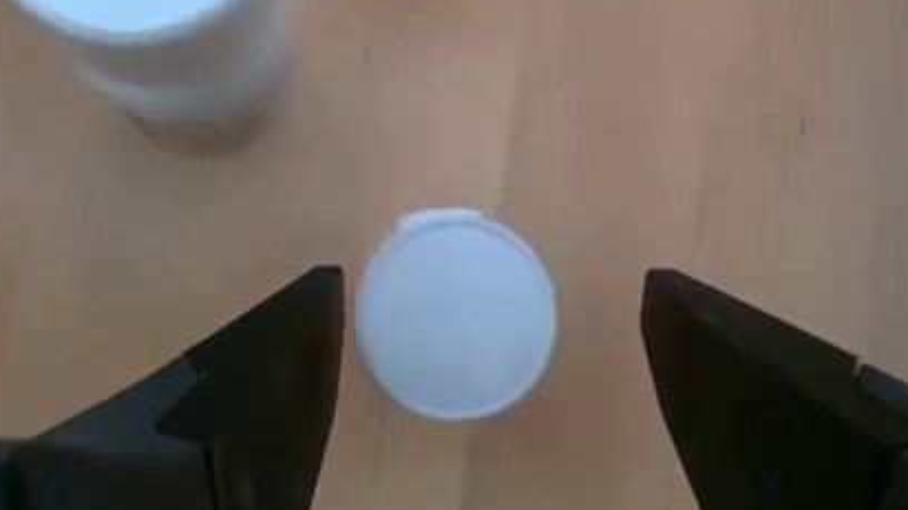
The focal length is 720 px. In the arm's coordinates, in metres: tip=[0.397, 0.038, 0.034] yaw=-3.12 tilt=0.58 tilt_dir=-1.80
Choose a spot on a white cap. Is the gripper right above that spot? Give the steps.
White cap: at (454, 292)
Spot straight below the gripper: (494, 319)
Error right in the picture ≈ -0.012 m
Error up in the picture ≈ 0.002 m
Picture right, in the arm's axes = (cos(yaw), sin(yaw)) = (cos(-3.12), sin(-3.12)) = (-1.000, -0.022)
Picture up, in the arm's axes = (-sin(yaw), cos(yaw)) = (0.022, -1.000)
Move = error right * picture right + error up * picture up = -0.012 * (-1.000, -0.022) + 0.002 * (0.022, -1.000) = (0.012, -0.002) m
Target = tip + move = (0.397, 0.038) + (0.012, -0.002) = (0.409, 0.036) m
Length of the move = sqrt(0.012^2 + (-0.002)^2) = 0.012 m
Lined up (within 0.02 m)? 0.012 < 0.02, so yes
